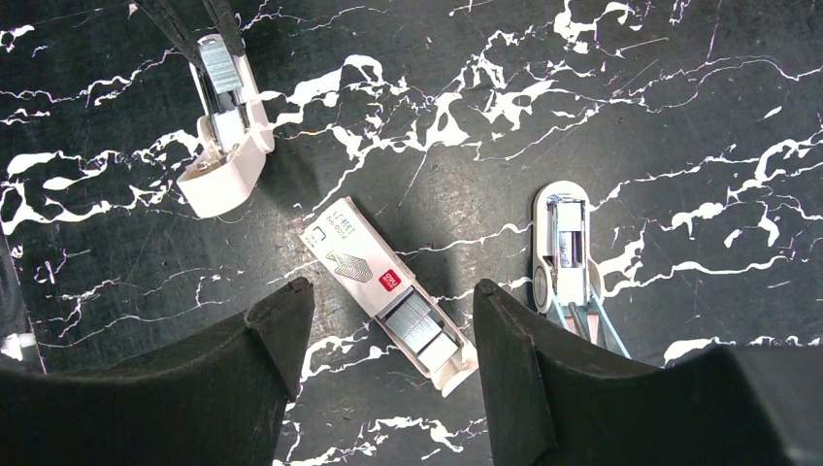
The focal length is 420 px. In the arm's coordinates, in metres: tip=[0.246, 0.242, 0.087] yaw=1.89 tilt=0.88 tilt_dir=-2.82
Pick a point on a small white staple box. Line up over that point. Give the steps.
Small white staple box: at (341, 238)
Going straight down, the gripper lands at: (394, 274)
Error right in the picture ≈ -0.026 m
Error up in the picture ≈ 0.017 m
Picture right, in the arm's axes = (cos(yaw), sin(yaw)) = (cos(1.89), sin(1.89)) = (-0.314, 0.949)
Picture up, in the arm's axes = (-sin(yaw), cos(yaw)) = (-0.949, -0.314)
Move = error right * picture right + error up * picture up = -0.026 * (-0.314, 0.949) + 0.017 * (-0.949, -0.314) = (-0.008, -0.030) m
Goal = tip + move = (0.246, 0.242) + (-0.008, -0.030) = (0.238, 0.212) m
Length of the move = sqrt((-0.008)^2 + (-0.030)^2) = 0.031 m
Lined up before the move (within 0.02 m)? 0.031 >= 0.02, so no
